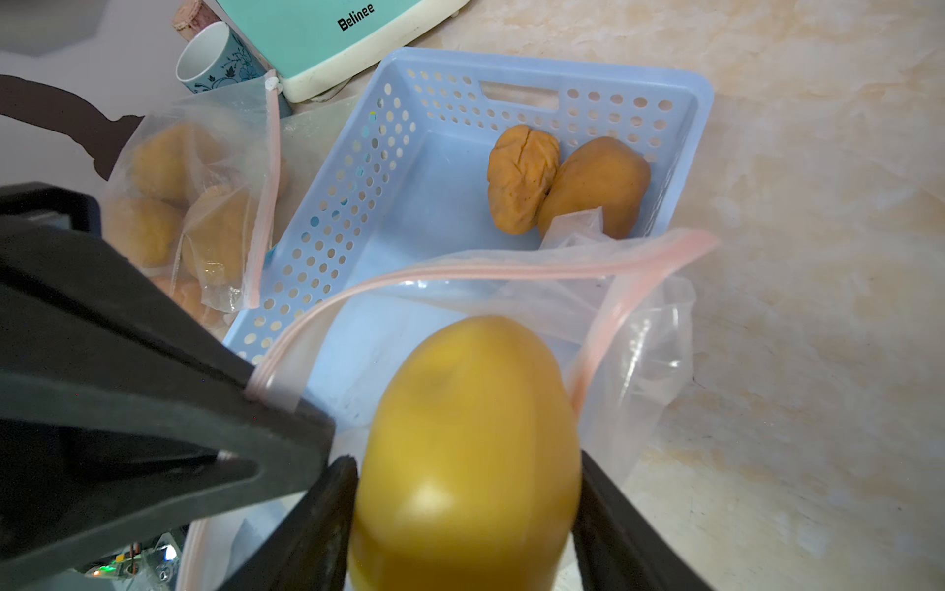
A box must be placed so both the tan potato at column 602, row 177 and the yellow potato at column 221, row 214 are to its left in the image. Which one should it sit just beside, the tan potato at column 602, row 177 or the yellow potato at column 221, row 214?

the tan potato

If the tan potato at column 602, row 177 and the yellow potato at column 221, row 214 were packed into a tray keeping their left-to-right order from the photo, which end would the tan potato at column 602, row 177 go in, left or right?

right

